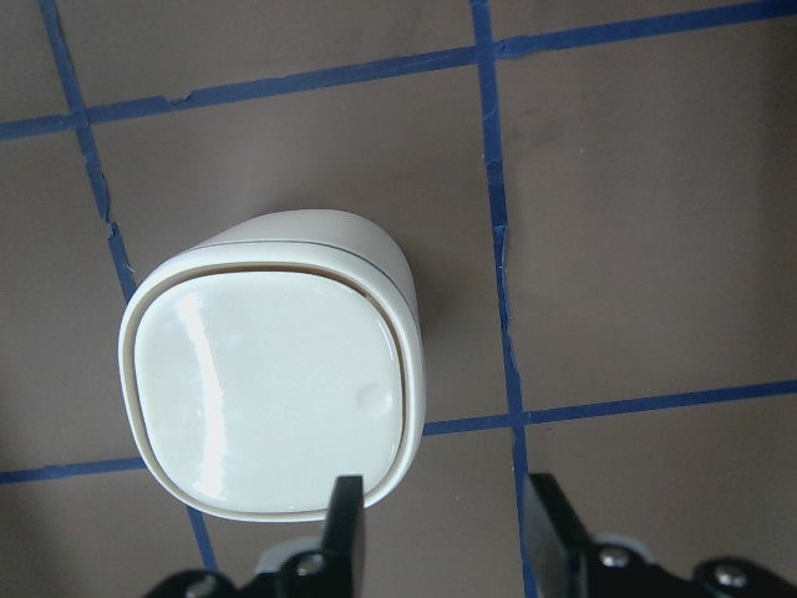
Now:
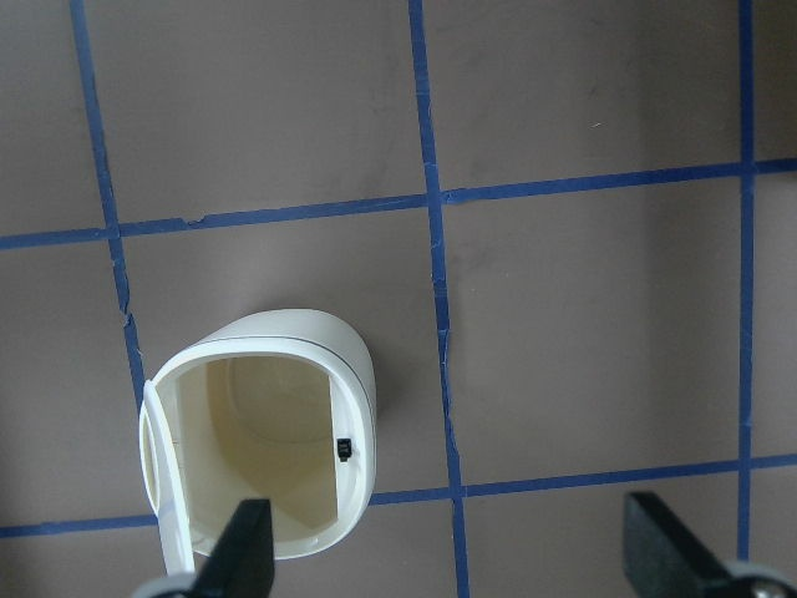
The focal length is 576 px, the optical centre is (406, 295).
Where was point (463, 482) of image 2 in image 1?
[526, 408]
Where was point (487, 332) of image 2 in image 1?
[554, 226]
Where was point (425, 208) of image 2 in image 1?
[474, 66]
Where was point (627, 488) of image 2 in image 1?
[721, 410]
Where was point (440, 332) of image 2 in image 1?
[495, 228]
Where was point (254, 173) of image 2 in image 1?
[249, 30]
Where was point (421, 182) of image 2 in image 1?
[468, 30]
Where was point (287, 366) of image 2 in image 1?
hidden
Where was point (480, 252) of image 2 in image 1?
[545, 122]
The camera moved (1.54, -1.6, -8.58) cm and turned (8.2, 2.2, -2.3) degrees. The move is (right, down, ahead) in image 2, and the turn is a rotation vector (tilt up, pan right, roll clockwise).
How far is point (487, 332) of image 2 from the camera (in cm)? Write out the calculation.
Same point in image 1: (554, 226)
Lens distortion: small
With the camera's turn undone = (554, 226) rotated by (-8.2, -2.2, 2.3) degrees = (531, 314)
Parallax in x = 531 - 487 = 44 px
Pixels from centre = 531 - 406 = 125 px
Depth = (focal length · move right - pixels from centre · move ahead) / parallax = (576 · 1.54 - 125 · (-8.58)) / 44 = (887.04 - (-1072.5)) / 44 = 1959.54 / 44 = 44.5 cm
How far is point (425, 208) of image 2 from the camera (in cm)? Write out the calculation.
Same point in image 1: (474, 66)
Lens distortion: small
With the camera's turn undone = (474, 66) rotated by (-8.2, -2.2, 2.3) degrees = (456, 160)
Parallax in y = 160 - 208 = -48 px
Pixels from centre = 160 - 295 = -135 px
Depth = (focal length · move down - pixels from centre · move ahead) / parallax = (576 · (-1.6) - (-135) · (-8.58)) / (-48) = (-921.6 - 1158.3) / (-48) = -2079.9 / (-48) = 43.3 cm
